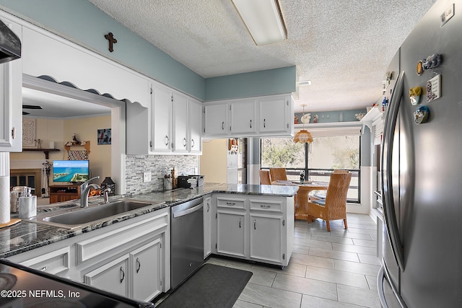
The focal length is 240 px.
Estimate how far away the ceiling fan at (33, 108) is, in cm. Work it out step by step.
Edge pixels: (22, 108), (42, 108)
True size ≈ 33.4 cm
Size in the image = 42 - 22 = 20 px
Depth = focal length · true size / size in the image = 240 · 33.4 / 20 = 400.8 cm
